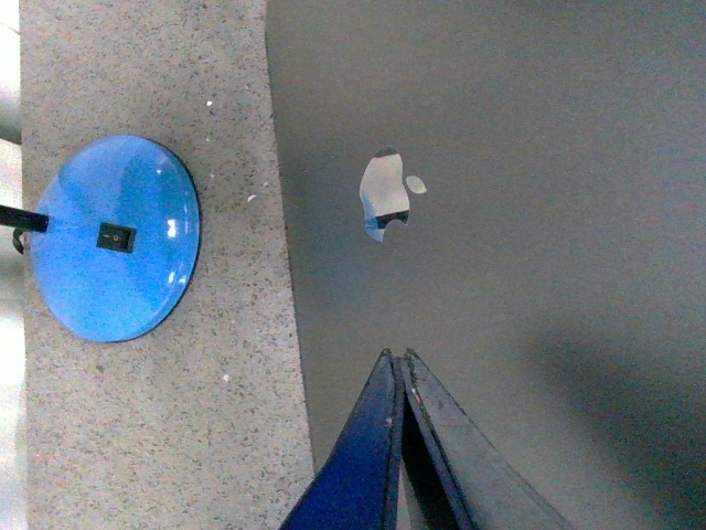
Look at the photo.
Tell me how far into the scene the plain grey lid seen at [496, 165] sits, measured from the camera. Use millimetres. Number only. 201
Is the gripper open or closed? The gripper is closed, with its fingertips together.
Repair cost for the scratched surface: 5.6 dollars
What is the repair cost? 5.6 dollars
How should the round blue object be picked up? Grip it gently by its rim, as its smooth, shiny surface could slip or scratch.
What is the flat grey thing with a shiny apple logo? Laptop
I'm wondering how far pixel [580, 443] is from the plain grey lid seen at [496, 165]. Use millimetres. Number only. 124
